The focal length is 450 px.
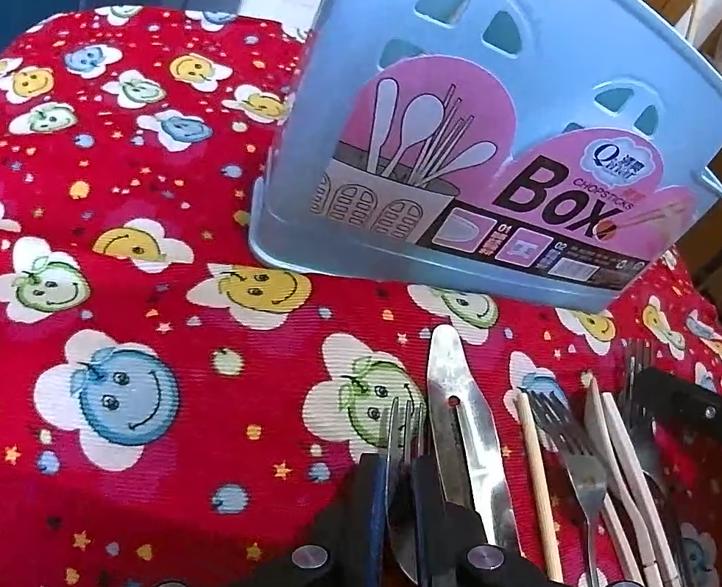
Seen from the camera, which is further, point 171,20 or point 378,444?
point 171,20

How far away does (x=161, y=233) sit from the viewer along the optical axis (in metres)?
0.164

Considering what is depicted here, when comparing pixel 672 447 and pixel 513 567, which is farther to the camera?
pixel 672 447

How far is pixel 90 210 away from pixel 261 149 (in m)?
0.091

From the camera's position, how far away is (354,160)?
0.451 feet

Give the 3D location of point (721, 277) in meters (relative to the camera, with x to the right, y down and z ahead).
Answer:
(0.682, -0.055, 0.670)

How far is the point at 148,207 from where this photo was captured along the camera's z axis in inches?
6.68

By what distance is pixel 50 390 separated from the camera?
0.096 m

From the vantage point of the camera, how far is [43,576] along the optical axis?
0.237 feet

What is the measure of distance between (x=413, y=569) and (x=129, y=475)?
0.255 feet

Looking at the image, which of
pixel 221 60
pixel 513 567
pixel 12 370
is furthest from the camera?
pixel 221 60

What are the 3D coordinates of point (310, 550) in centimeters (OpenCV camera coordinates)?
(-1.0, 4.7, 7.4)

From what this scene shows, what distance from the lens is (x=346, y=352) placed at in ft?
0.442

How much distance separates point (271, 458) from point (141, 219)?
0.109 metres

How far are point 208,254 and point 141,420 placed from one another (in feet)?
0.257

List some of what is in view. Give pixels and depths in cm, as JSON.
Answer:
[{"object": "red smiley-face tablecloth", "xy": [44, 361], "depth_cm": 10.0}, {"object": "blue plastic utensil box", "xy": [486, 126], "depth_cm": 12.7}, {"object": "knife", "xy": [464, 420], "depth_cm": 13.4}, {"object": "metal fork", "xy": [405, 428], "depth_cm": 13.1}]

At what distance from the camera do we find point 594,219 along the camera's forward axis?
6.25 inches

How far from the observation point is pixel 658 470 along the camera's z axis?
0.164 meters
